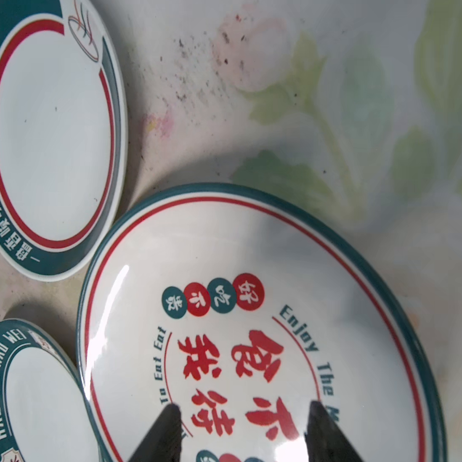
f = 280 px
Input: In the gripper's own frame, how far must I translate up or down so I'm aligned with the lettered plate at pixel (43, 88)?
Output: 9.5 cm up
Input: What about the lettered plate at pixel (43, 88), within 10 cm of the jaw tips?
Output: no
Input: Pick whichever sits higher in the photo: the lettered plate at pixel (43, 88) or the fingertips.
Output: the lettered plate at pixel (43, 88)
